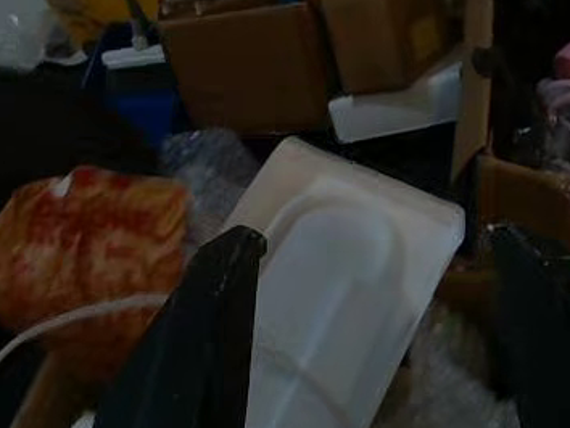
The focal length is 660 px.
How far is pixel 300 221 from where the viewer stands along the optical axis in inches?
14.90

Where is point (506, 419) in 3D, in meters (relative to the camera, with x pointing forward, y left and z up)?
(0.312, -0.104, -0.096)

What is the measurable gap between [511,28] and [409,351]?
0.571 meters

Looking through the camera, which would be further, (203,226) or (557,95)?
(557,95)

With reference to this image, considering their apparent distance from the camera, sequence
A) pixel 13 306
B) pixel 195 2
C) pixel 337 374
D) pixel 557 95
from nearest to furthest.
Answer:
pixel 337 374 < pixel 13 306 < pixel 557 95 < pixel 195 2

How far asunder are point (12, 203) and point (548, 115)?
0.491 metres

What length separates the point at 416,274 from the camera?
0.354 metres

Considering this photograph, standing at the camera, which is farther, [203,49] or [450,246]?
[203,49]

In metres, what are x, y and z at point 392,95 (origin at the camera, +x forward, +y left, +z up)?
(0.995, -0.164, 0.180)

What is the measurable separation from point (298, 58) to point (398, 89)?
160 mm

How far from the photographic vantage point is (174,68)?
1.093 m

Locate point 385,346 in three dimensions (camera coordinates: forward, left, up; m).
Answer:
(0.334, -0.051, -0.066)

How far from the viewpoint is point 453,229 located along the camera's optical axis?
36.7 centimetres

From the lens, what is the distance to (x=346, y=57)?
3.242ft

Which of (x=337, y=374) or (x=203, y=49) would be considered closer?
(x=337, y=374)

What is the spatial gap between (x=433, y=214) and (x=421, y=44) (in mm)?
661

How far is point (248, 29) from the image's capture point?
98.6 cm

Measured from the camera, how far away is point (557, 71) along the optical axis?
0.681 meters

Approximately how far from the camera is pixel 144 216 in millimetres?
391

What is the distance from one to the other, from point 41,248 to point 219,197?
0.343ft

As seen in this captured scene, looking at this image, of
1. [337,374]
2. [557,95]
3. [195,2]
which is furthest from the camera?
[195,2]

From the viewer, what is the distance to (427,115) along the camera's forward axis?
3.243 feet

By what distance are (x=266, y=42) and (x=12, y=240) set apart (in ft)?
2.202
